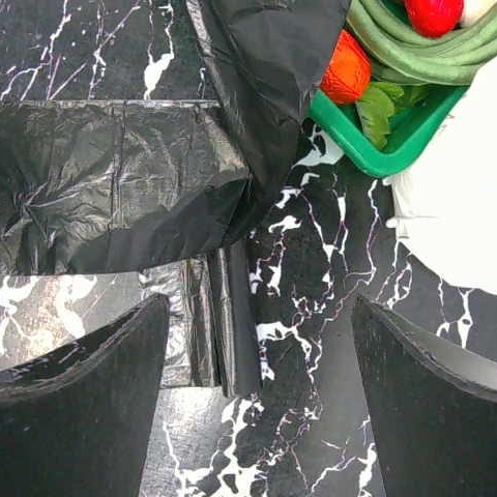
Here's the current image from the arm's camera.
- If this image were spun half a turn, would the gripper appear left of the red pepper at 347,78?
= no
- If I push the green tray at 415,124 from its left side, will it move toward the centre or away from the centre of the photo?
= away from the centre
